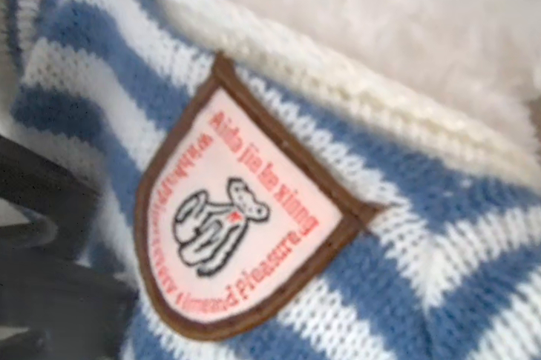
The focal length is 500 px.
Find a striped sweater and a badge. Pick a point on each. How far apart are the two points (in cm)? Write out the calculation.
Striped sweater: at (479, 349), depth ≈ 6.9 cm
Badge: at (247, 216), depth ≈ 7.7 cm
Offset across the image ≈ 3.8 cm
Depth offset = 7.7 - 6.9 = 0.8 cm
Total distance = √(offset across the image² + depth offset²) = √(3.8² + 0.8²) = 3.9 cm
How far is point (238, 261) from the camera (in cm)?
7.7
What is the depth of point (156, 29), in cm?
8.8
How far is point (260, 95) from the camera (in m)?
0.078
